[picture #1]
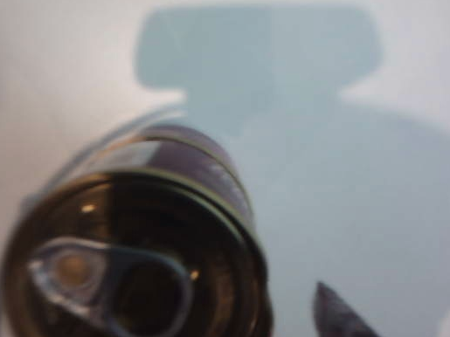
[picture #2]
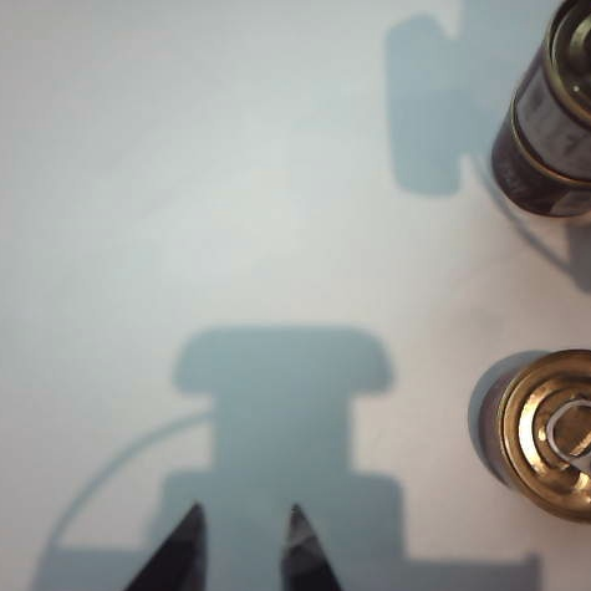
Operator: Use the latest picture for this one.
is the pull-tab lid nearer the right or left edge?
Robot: Right.
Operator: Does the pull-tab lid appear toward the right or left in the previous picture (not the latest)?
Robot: Left.
